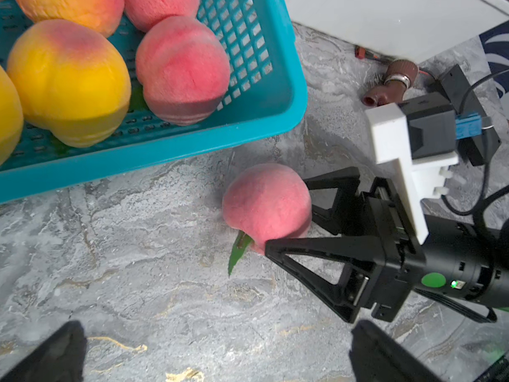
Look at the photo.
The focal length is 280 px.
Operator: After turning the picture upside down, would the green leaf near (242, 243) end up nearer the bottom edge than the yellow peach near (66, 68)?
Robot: no
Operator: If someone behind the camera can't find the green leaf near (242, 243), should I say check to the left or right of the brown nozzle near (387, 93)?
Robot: left
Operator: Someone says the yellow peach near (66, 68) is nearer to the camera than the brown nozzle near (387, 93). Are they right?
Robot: yes
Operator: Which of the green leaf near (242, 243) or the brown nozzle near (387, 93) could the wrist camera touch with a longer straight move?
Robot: the brown nozzle
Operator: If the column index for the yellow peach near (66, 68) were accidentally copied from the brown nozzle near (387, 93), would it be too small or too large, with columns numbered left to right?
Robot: too large
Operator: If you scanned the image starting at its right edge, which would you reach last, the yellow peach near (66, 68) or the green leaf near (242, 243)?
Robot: the yellow peach
